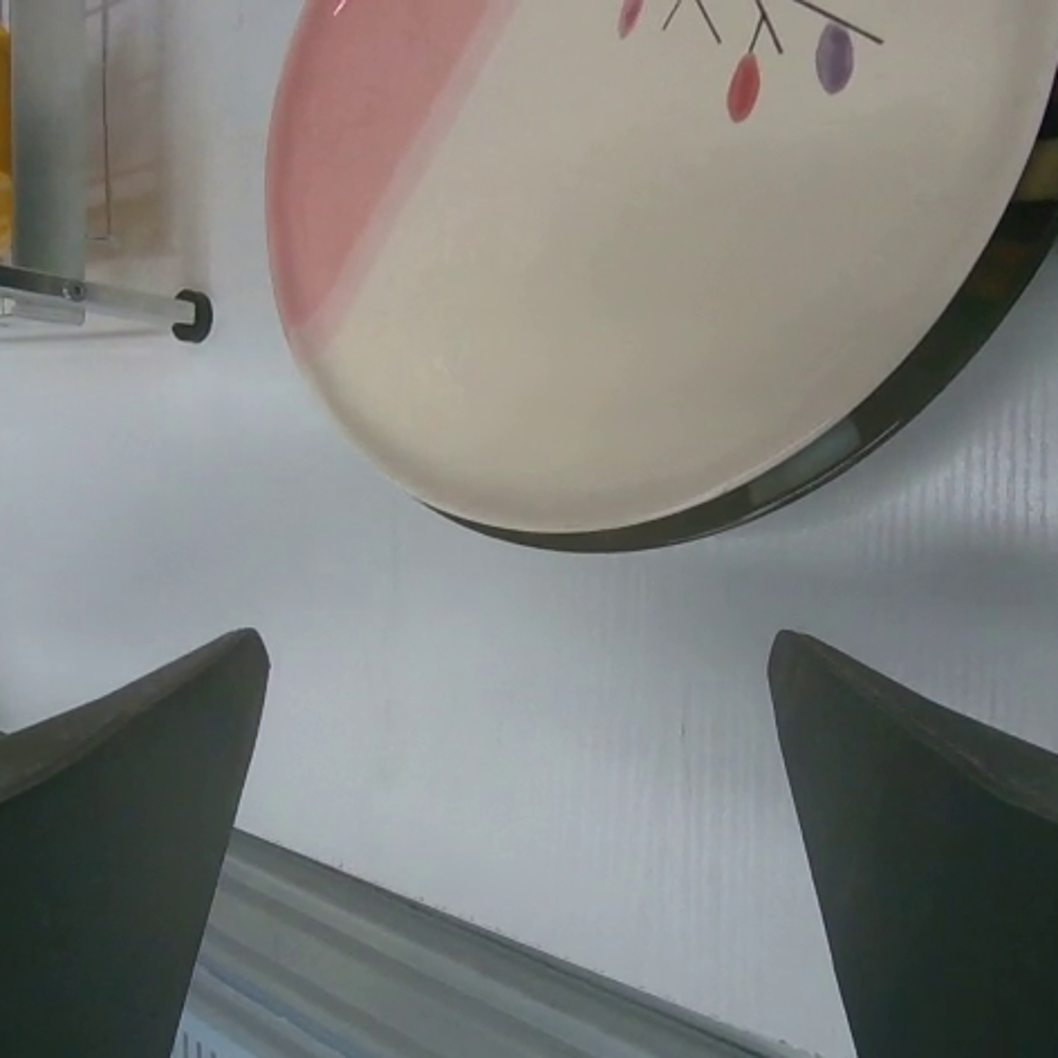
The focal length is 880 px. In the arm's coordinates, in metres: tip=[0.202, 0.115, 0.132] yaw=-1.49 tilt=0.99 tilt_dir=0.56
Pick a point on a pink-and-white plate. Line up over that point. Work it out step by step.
Pink-and-white plate: at (673, 245)
Going straight down, the gripper lands at: (763, 594)
Offset right in the picture ≈ -0.002 m
Offset up in the picture ≈ 0.085 m
Picture right, in the arm's axes = (cos(yaw), sin(yaw)) = (cos(-1.49), sin(-1.49)) = (0.081, -0.997)
Picture up, in the arm's axes = (-sin(yaw), cos(yaw)) = (0.997, 0.081)
Move = offset right × picture right + offset up × picture up = -0.002 × (0.081, -0.997) + 0.085 × (0.997, 0.081) = (0.085, 0.009) m
Target = tip + move = (0.202, 0.115) + (0.085, 0.009) = (0.287, 0.124) m
Length of the move = √(0.085² + 0.009²) = 0.085 m
Lined up already (within 0.02 m)? 0.085 ≥ 0.02, so no
